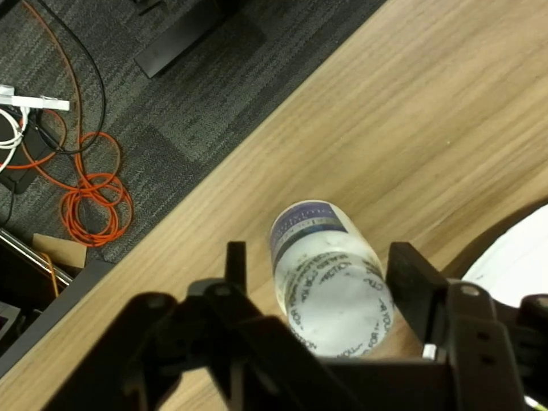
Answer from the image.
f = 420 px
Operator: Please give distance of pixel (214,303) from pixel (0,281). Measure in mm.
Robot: 1422 mm
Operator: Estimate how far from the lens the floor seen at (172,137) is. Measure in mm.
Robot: 1261 mm
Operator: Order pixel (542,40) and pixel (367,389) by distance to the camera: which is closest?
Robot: Pixel (367,389)
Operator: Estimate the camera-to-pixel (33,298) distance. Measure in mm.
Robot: 1266 mm
